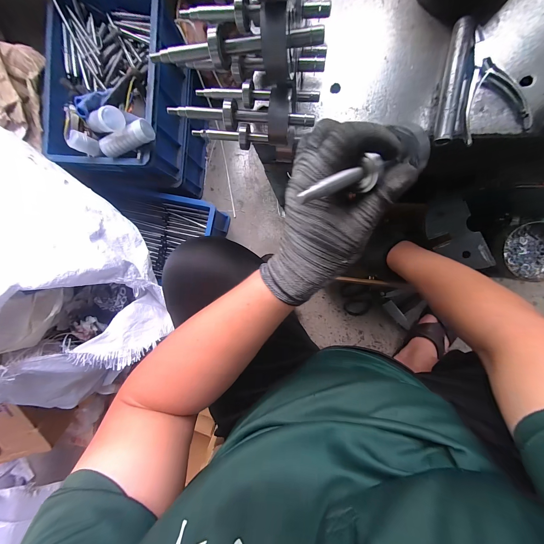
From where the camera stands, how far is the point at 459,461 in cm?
23.2

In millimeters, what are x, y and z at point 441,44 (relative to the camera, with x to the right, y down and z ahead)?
(214, -288, 294)

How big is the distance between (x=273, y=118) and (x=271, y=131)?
0.038 ft

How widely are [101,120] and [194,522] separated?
2.097ft

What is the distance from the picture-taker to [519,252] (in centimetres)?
51.9

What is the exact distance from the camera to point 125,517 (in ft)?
0.585

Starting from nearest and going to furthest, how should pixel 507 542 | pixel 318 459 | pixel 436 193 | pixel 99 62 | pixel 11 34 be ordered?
1. pixel 507 542
2. pixel 318 459
3. pixel 436 193
4. pixel 99 62
5. pixel 11 34

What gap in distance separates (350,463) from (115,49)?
985 mm

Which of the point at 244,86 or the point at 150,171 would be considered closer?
the point at 244,86

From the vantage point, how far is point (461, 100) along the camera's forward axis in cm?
28.7

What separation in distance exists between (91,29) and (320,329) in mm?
1038

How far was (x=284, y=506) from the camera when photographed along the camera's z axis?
194 millimetres

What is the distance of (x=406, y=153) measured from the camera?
7.72 inches

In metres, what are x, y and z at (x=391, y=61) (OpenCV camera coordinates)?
(0.157, -0.276, 0.306)

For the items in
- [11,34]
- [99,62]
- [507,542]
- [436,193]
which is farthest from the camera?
[11,34]

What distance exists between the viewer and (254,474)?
21.3 centimetres

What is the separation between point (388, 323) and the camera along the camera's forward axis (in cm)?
73.3

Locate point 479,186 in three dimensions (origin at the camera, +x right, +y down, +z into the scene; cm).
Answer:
(43.1, -17.7, 48.3)

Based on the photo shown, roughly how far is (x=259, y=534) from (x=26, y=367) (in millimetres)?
505

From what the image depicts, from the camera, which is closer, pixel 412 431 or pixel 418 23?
pixel 412 431

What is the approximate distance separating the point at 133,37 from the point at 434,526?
39.23 inches

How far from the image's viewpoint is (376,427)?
243 mm

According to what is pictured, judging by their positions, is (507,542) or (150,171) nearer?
(507,542)
